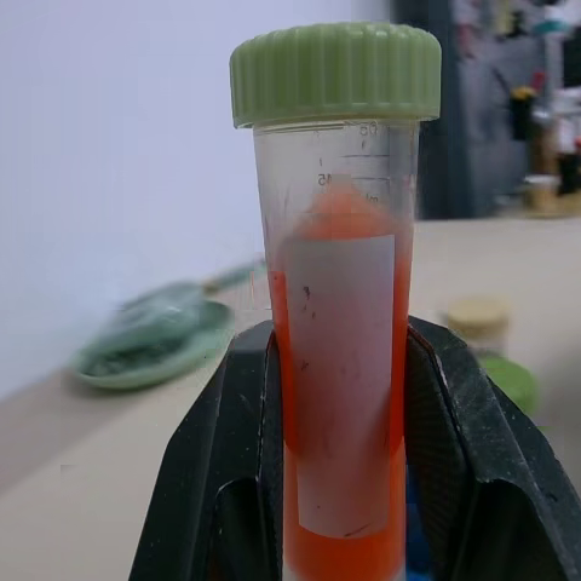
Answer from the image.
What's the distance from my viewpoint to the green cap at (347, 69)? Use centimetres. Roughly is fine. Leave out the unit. 7
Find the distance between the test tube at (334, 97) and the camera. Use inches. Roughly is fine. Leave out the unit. 3
